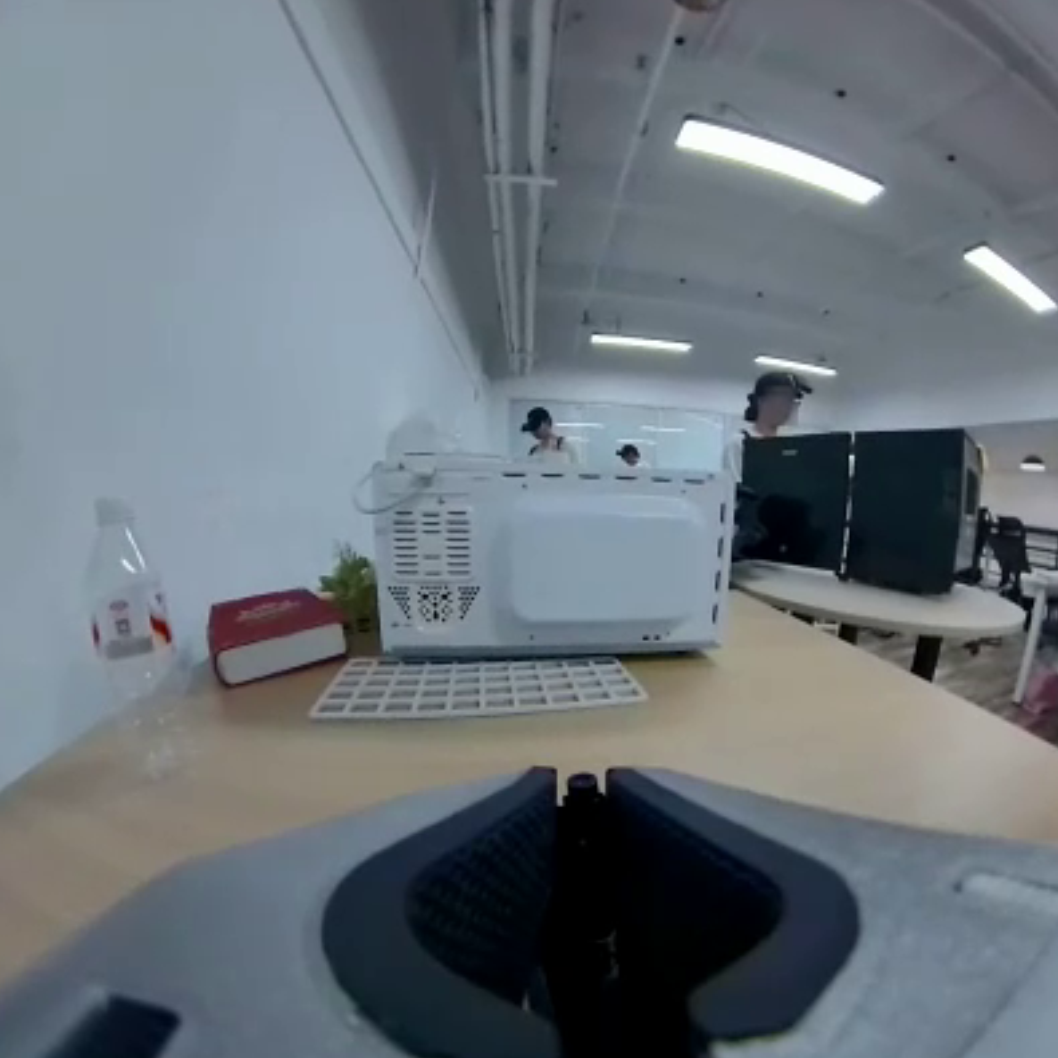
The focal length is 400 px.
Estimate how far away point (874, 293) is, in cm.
393.0
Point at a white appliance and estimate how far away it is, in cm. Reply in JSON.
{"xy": [499, 555], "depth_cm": 48.0}
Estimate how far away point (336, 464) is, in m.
1.136
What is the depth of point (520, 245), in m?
2.354
